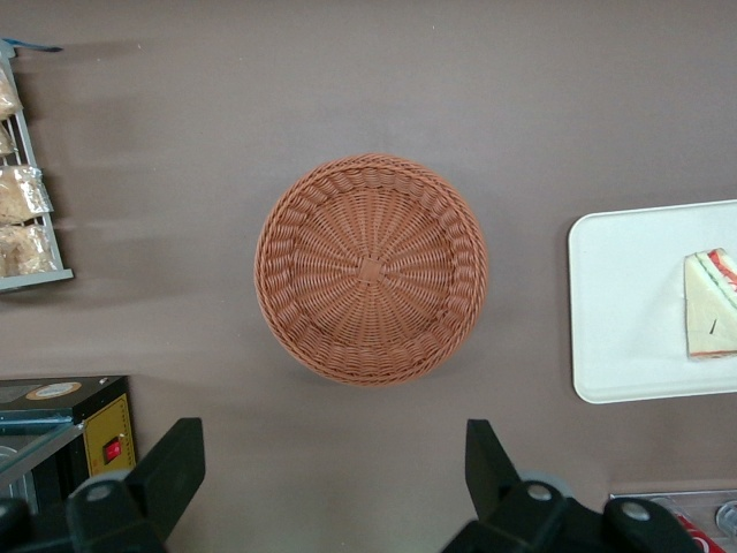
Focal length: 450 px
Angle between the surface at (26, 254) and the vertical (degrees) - 83 deg
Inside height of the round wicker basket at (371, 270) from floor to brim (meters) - 0.05 meters
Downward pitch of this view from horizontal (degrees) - 83 deg
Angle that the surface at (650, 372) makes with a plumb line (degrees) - 90 deg
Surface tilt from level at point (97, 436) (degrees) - 90 deg
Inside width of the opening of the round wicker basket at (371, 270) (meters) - 0.27 meters
